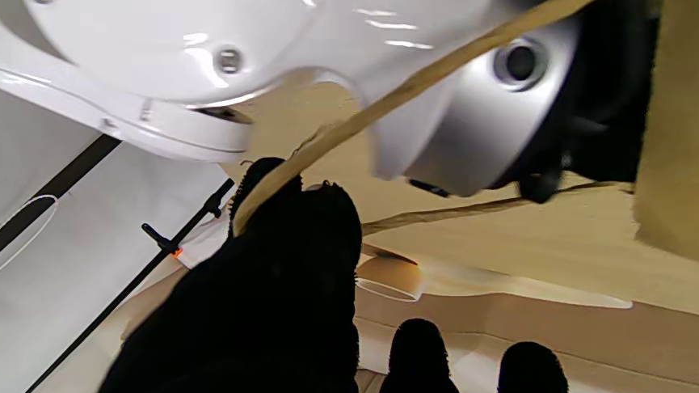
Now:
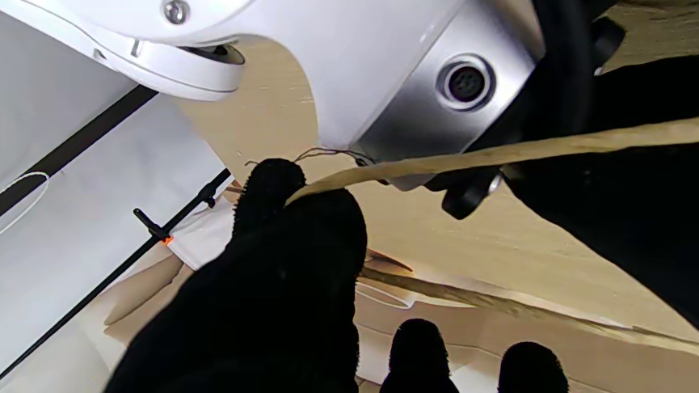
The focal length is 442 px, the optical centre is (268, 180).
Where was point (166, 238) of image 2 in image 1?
[175, 250]
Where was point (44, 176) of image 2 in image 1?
[53, 198]
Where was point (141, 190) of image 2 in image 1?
[146, 206]
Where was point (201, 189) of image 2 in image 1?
[206, 201]
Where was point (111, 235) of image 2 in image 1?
[118, 250]
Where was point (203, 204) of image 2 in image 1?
[209, 215]
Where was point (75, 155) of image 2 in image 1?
[82, 175]
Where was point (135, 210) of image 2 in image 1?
[143, 225]
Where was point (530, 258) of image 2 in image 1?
[528, 242]
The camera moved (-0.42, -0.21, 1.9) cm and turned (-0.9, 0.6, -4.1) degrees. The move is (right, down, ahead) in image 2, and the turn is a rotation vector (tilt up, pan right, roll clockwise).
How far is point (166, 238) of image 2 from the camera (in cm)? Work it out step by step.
In image 1: (175, 250)
Lens distortion: small
Without the rotation = (175, 250) rotated by (0.9, -0.6, 4.1) degrees = (166, 236)
Disparity in y = 236 - 238 = -2 px, too small to triangulate
Estimated depth ~ 102.3 cm
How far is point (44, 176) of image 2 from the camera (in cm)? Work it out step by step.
In image 1: (53, 198)
Lens distortion: small
Without the rotation = (53, 198) rotated by (0.9, -0.6, 4.1) degrees = (47, 175)
Disparity in x = 47 - 44 = 3 px, too small to triangulate
Estimated depth ~ 90.8 cm
